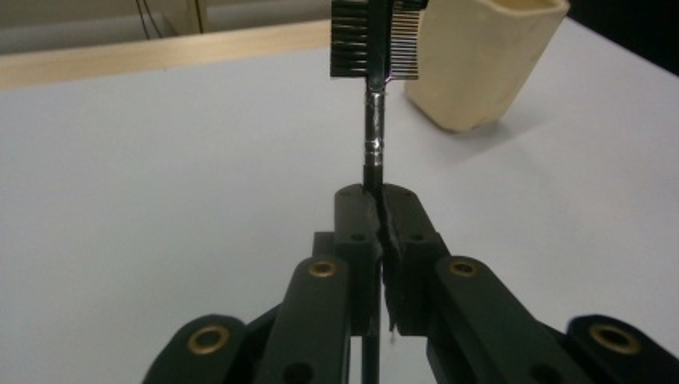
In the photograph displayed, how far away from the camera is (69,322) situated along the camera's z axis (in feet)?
0.56

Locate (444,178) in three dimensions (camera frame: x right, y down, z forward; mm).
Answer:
(82, -11, 274)

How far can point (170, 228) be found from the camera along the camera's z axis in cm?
21.2

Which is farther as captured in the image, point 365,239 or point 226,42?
point 226,42

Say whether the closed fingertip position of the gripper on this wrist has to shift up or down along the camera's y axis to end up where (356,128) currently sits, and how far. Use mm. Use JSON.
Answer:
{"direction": "up", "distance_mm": 62}

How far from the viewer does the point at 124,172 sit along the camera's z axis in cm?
23.4

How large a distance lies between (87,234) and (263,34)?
0.32 meters

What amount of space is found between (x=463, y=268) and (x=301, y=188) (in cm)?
18.2

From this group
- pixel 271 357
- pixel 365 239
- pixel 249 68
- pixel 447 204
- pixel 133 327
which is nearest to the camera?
pixel 271 357

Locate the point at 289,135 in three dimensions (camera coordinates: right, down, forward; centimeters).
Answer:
(-4.1, -4.6, 28.1)

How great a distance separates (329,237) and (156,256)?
0.502ft

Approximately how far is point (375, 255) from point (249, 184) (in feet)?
0.59

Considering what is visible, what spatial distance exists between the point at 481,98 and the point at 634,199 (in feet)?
0.52

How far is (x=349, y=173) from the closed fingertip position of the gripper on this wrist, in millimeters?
151

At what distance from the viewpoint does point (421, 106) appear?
31.6 cm

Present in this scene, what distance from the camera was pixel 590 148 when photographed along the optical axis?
32.9 centimetres

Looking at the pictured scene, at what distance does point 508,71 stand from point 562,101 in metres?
0.16

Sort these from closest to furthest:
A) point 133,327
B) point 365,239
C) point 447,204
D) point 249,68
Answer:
point 365,239 < point 133,327 < point 447,204 < point 249,68

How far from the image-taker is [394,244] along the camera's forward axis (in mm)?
83

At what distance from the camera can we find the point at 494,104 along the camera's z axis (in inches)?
11.54

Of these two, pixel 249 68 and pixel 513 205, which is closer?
pixel 513 205

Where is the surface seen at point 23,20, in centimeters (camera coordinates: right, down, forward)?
(-96.2, -52.4, 105.2)

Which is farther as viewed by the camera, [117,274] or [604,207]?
[604,207]

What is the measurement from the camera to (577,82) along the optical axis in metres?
0.41

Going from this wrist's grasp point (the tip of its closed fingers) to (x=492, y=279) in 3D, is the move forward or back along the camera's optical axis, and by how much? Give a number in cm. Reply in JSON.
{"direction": "back", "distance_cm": 4.4}

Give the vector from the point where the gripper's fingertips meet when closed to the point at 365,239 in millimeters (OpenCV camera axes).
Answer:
(-4, 3, -35)

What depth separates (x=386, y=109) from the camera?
32.3cm
